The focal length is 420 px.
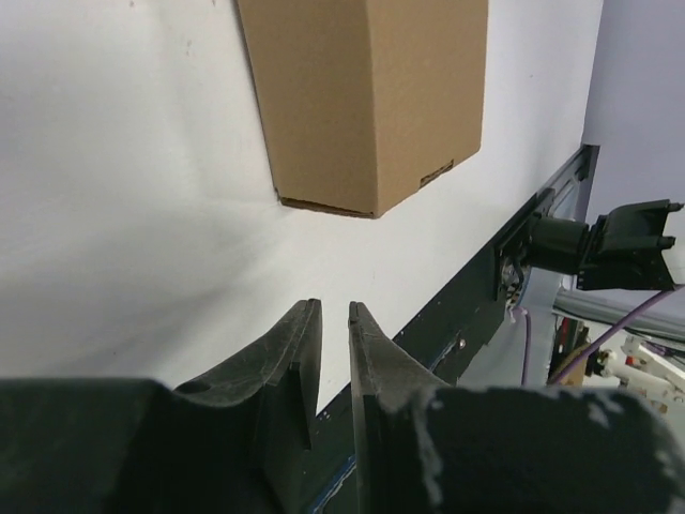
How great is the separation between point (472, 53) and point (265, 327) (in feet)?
0.49

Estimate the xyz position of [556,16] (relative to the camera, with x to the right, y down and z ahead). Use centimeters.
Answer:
(21.4, -24.6, 41.6)

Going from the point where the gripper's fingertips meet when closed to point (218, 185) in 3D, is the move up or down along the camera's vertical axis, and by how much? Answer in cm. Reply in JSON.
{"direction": "up", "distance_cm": 4.4}

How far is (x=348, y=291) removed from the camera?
0.24m

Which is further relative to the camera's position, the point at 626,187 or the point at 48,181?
the point at 626,187

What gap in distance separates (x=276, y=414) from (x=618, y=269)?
0.45m

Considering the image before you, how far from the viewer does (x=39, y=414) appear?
0.03 meters

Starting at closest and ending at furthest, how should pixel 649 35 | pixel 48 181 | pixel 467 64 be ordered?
pixel 48 181 < pixel 467 64 < pixel 649 35

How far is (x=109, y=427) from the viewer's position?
0.03 metres

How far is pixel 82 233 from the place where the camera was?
12.5 centimetres

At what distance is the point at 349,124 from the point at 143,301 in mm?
94

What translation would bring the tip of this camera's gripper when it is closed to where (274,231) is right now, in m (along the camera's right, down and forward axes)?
(-0.027, -0.028, 0.035)

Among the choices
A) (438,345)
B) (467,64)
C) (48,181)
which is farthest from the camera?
(438,345)

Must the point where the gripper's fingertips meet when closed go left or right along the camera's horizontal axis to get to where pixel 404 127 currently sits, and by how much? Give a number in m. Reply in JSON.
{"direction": "right", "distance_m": 0.026}

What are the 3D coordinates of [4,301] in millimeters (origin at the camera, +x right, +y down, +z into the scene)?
(-94, 12, 113)

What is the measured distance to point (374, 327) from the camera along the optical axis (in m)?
0.11

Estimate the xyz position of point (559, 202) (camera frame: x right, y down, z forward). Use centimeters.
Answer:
(31.3, -8.2, 60.6)

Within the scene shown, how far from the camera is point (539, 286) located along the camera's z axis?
0.62 metres

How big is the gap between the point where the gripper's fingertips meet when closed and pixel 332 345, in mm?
96

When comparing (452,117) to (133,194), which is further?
(452,117)

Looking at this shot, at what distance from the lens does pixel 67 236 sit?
0.12 m

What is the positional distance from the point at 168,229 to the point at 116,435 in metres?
0.13

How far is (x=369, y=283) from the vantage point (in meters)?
0.26

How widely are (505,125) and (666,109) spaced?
15.21 inches

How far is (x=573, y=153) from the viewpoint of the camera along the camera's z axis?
0.62m

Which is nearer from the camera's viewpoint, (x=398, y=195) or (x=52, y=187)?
(x=52, y=187)

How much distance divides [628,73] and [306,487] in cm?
68.8
